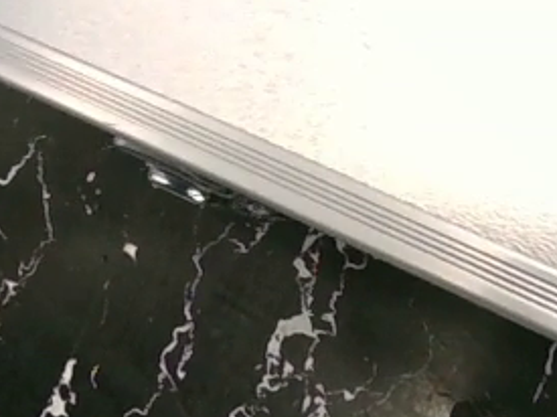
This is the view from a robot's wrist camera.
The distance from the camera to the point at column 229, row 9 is twelve centimetres.
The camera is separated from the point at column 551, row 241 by eleven centimetres.
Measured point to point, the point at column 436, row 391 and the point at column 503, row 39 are eighteen centimetres apart.
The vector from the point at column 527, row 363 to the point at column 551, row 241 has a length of seventeen centimetres.
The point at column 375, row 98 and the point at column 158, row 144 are four centimetres apart.
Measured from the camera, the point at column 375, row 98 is twelve centimetres away.
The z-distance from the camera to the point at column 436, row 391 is twenty-seven centimetres.
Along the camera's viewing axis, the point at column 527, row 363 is twenty-six centimetres out.
